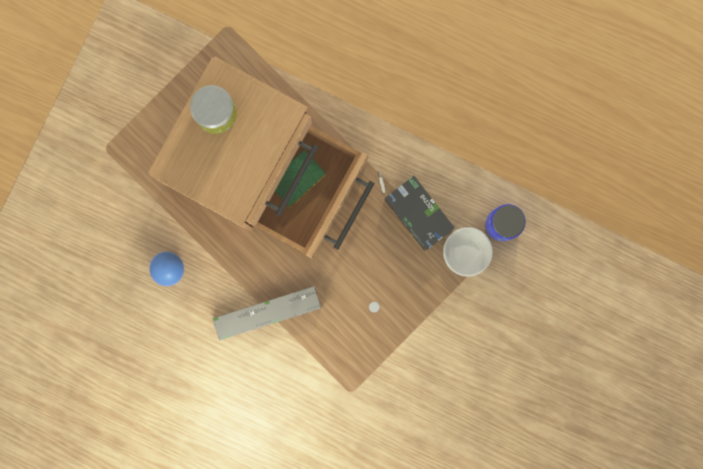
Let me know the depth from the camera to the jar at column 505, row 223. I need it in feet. 10.1 feet
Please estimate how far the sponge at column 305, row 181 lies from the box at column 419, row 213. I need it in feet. 0.7 feet
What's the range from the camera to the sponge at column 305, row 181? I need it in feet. 10.4 feet
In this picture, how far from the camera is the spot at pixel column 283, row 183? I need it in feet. 10.4 feet
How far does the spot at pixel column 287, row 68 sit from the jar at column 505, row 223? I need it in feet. 3.2 feet
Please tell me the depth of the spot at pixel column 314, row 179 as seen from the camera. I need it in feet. 10.4 feet
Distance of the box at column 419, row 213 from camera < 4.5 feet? no
